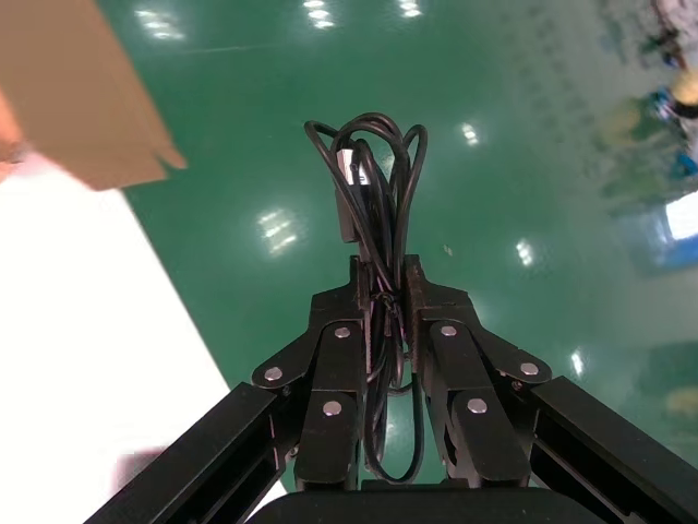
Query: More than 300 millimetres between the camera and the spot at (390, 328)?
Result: No
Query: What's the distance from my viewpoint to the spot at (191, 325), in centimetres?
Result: 46.0 centimetres
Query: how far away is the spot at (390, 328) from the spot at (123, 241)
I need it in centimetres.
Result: 36.3 centimetres
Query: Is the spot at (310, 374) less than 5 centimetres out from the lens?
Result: No
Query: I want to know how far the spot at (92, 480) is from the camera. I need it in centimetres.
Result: 37.5 centimetres
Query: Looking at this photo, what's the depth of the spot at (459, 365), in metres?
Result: 0.100 metres
